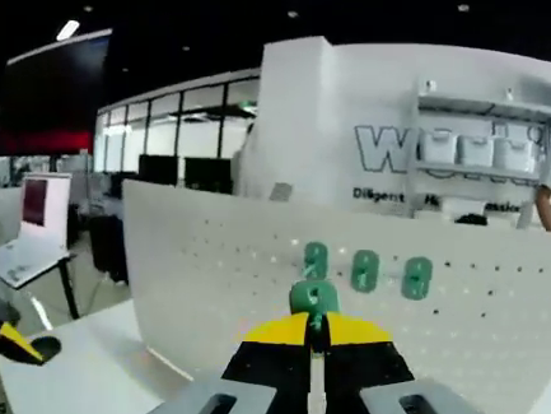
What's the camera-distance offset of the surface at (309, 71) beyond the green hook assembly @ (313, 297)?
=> 2.41 m.
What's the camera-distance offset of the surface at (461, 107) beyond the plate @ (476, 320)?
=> 1.59 m.
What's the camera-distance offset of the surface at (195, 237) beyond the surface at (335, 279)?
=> 0.10 m.
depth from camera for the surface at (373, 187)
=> 2.60 m.
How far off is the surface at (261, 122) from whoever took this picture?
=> 2.84 m.
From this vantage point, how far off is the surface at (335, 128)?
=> 2.73 m.
